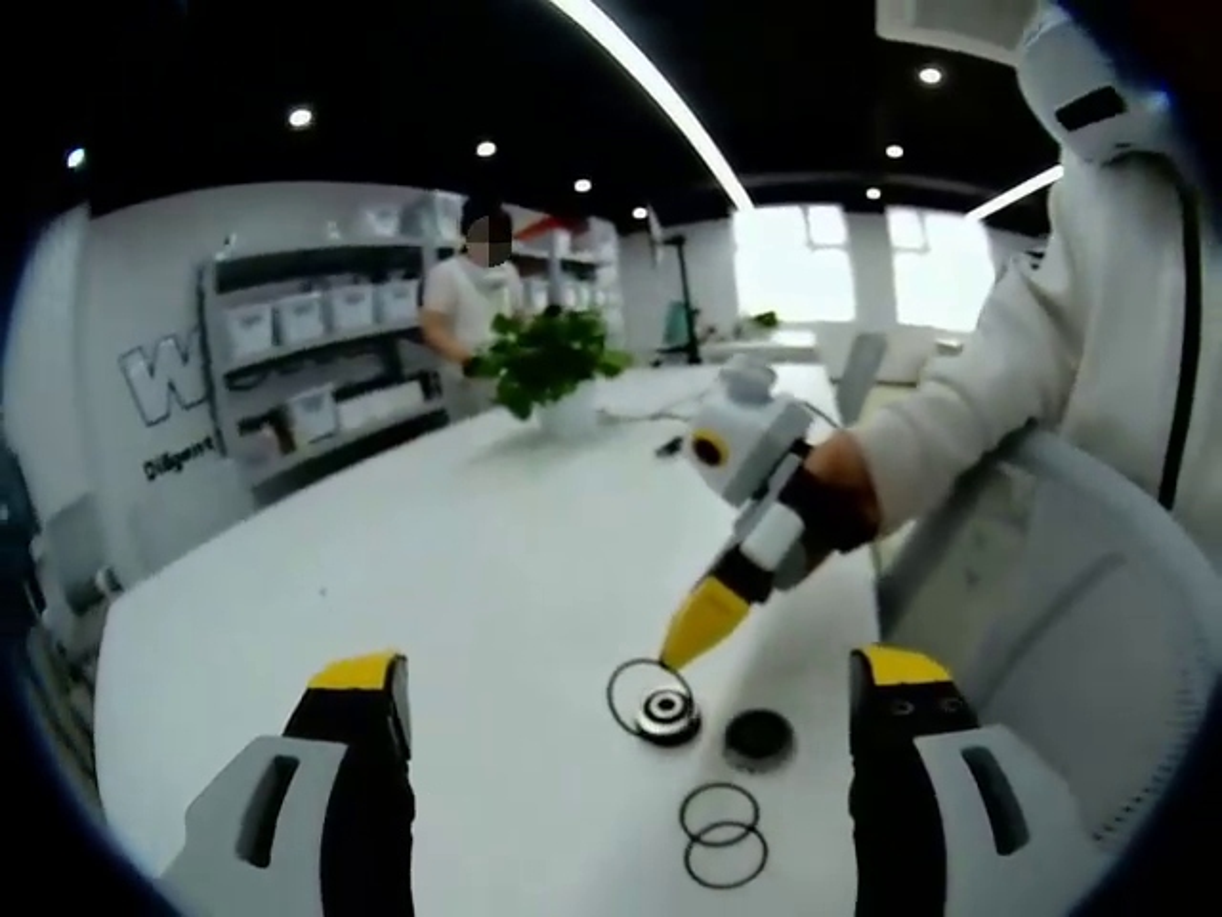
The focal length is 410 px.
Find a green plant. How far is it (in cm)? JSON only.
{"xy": [548, 352], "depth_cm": 81.3}
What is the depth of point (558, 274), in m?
3.427
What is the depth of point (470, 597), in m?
0.392
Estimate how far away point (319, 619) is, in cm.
34.9
